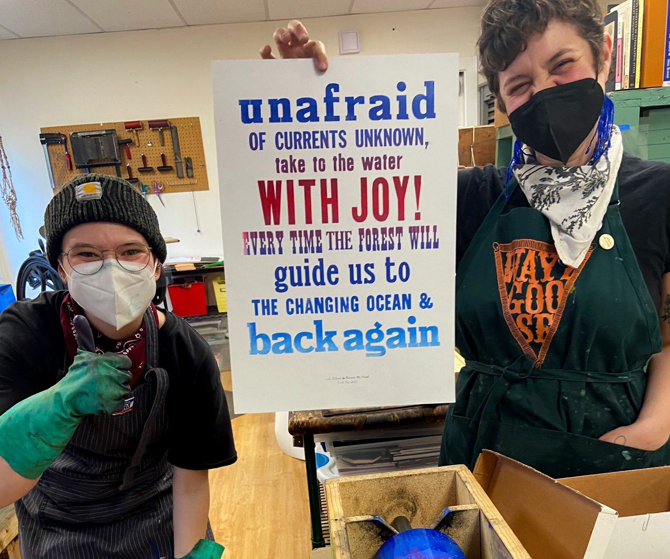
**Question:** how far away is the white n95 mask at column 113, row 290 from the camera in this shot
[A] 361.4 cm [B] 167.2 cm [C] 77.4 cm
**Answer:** [C] 77.4 cm

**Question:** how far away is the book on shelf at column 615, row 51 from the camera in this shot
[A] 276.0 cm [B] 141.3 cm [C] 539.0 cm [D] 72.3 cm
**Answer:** [B] 141.3 cm

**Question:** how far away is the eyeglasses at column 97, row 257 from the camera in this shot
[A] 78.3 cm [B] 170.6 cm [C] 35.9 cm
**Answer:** [A] 78.3 cm

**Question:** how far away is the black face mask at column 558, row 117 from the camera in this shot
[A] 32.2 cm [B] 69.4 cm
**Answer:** [B] 69.4 cm

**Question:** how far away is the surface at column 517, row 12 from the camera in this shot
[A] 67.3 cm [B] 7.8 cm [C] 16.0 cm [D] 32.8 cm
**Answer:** [A] 67.3 cm

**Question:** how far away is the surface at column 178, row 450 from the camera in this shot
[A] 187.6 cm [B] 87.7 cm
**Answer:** [B] 87.7 cm

